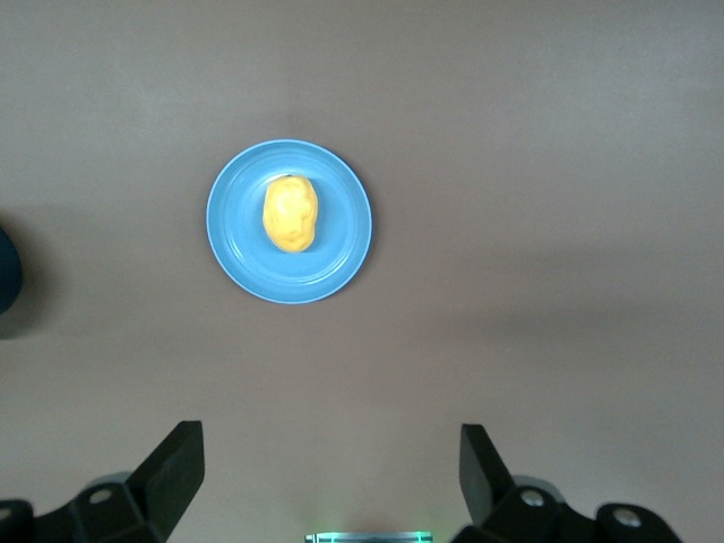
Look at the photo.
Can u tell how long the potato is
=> approx. 88 mm
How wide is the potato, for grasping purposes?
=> approx. 62 mm
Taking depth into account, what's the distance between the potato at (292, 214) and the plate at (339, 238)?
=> approx. 76 mm
